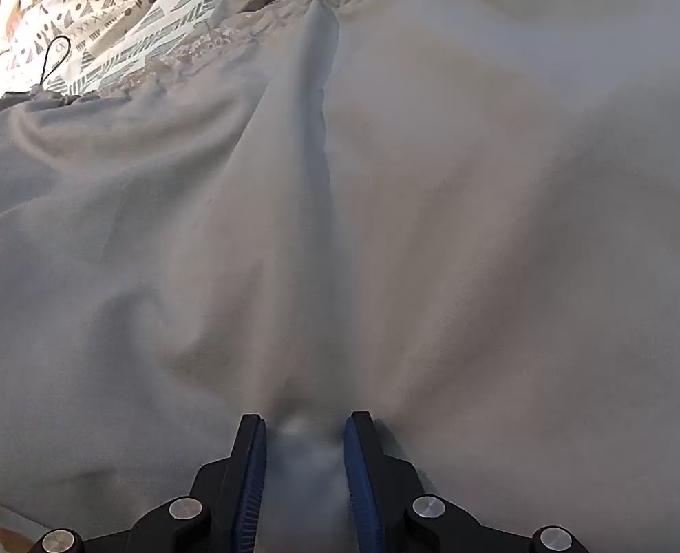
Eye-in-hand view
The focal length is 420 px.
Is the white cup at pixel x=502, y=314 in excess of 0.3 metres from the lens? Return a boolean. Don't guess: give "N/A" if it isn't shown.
N/A
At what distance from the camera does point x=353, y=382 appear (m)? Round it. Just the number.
0.11
